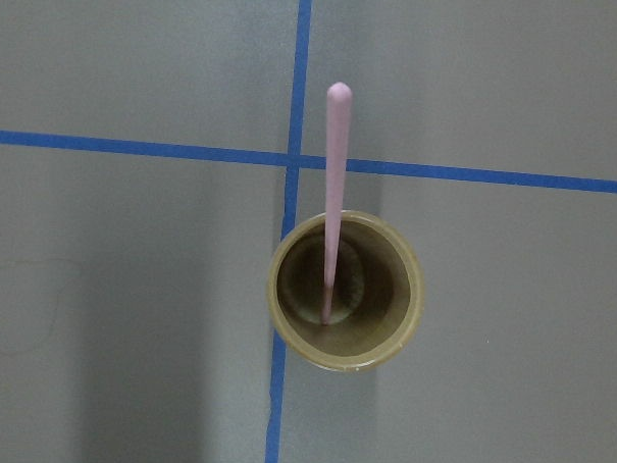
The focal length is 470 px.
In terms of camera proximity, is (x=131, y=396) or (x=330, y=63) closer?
(x=131, y=396)

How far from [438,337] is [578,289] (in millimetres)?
123

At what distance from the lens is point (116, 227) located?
0.361 metres

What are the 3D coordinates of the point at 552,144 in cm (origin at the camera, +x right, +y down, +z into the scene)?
(20.0, -7.2, 38.6)

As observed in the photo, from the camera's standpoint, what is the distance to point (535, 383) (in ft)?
1.230

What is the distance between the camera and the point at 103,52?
1.206 ft

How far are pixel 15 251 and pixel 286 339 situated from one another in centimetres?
23.9

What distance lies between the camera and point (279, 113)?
374 mm

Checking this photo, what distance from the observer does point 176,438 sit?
1.164 ft

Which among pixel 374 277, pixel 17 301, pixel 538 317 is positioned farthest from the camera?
pixel 538 317

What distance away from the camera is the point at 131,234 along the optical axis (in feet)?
1.186

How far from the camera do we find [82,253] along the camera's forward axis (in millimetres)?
358

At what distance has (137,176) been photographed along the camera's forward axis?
364mm

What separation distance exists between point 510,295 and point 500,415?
96 mm

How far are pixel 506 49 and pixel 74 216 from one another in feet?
1.209

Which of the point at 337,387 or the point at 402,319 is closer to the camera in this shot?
the point at 402,319

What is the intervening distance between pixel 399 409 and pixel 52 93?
0.363 meters

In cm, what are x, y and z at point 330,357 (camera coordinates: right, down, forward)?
(1.2, 6.6, 24.5)

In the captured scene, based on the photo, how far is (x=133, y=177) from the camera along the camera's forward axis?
1.194ft

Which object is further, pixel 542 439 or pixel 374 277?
pixel 542 439

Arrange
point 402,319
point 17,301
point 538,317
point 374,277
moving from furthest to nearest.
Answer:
point 538,317
point 17,301
point 374,277
point 402,319

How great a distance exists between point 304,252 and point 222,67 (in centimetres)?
15.9

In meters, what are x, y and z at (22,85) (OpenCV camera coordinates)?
(-0.219, -0.112, 0.362)
